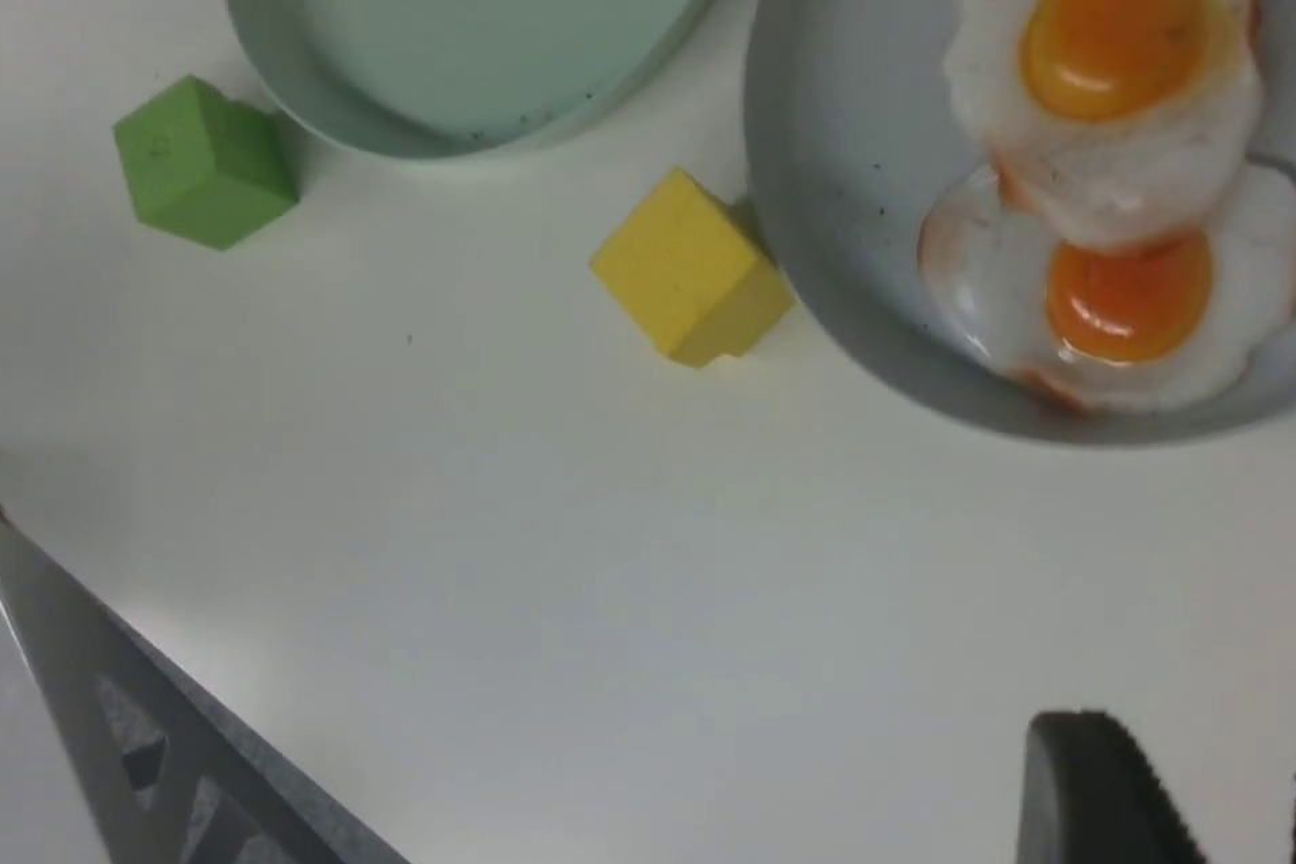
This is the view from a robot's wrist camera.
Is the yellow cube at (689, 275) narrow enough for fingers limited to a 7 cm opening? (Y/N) Y
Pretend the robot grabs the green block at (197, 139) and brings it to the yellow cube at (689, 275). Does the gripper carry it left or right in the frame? right
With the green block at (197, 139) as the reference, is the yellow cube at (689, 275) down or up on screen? down
